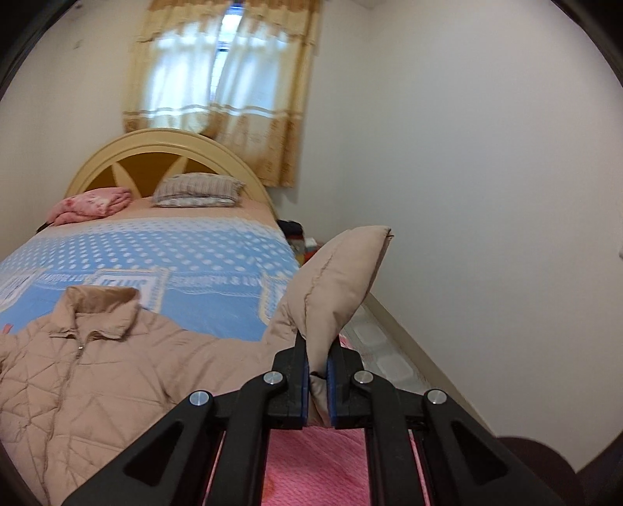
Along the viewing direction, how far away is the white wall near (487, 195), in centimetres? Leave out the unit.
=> 79.8
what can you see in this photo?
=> there's a bed with a headboard, a pillow, a folded pink blanket, a beige quilted jacket, curtains, a window, pale walls and a black gripper.
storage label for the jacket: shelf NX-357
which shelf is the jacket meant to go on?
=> it should go on shelf NX-357.
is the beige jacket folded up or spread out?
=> it's spread out, with one sleeve lifted up by the gripper.
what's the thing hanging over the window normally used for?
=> blocking light and giving privacy
